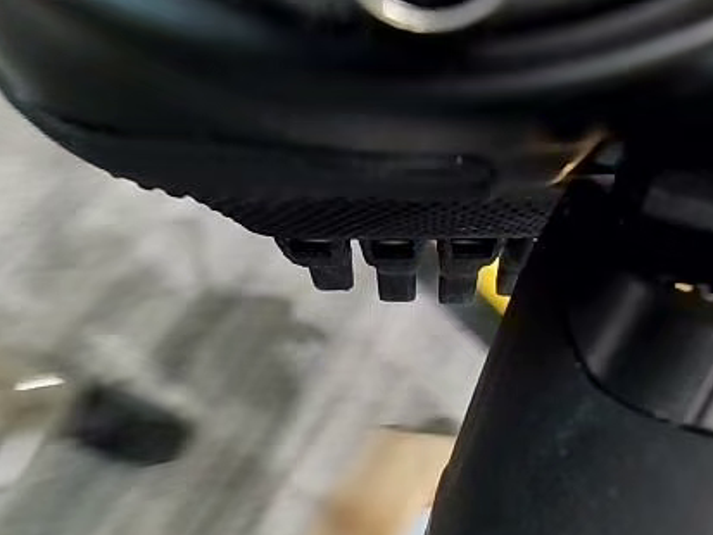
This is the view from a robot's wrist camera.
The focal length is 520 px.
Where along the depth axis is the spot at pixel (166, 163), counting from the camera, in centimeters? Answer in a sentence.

Along the camera's viewing axis, the spot at pixel (166, 163) is 6.6 cm out.

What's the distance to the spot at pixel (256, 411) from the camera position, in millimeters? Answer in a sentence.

Seen from the camera, the spot at pixel (256, 411) lies at a depth of 584 mm.

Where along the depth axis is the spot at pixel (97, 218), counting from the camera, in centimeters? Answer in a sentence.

Measured from the camera, the spot at pixel (97, 218) is 57.1 cm away.

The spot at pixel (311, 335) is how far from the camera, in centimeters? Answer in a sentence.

The range from the camera to the spot at pixel (311, 335) is 61.9 cm.

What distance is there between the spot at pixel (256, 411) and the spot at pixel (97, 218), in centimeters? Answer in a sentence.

The distance from the spot at pixel (256, 411) to the spot at pixel (97, 218) is 25.0 cm.

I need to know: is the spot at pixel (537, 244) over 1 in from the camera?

yes

